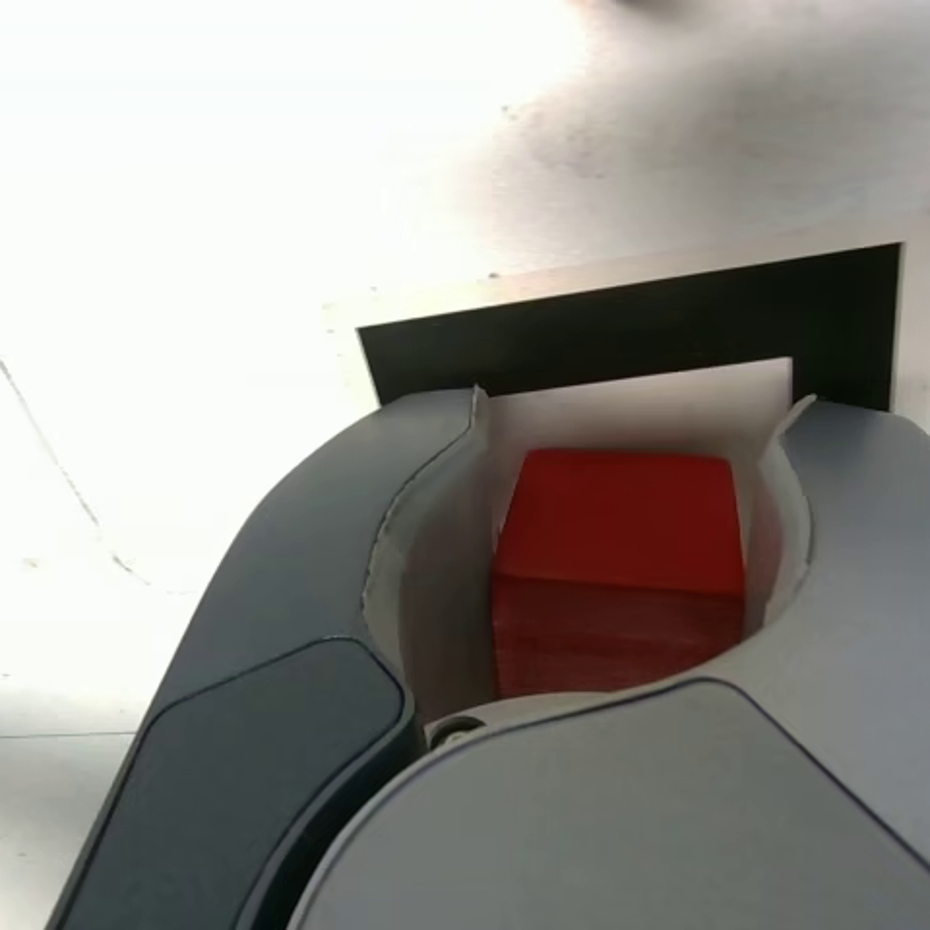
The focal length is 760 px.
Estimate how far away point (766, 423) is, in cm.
14.7
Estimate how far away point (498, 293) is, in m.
0.139
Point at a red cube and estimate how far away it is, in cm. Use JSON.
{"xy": [619, 589], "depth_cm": 11.7}
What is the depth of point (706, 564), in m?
0.119
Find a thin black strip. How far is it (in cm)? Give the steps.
Pixel: (822, 310)
Edges: (406, 319), (896, 327)
Apparent size = √((896 − 406)² + (327 − 319)²) = 490 px
Real size ≈ 8.9 cm
Depth = focal length × real size ÷ apparent size = 760 × 8.9 ÷ 490 = 13.8 cm
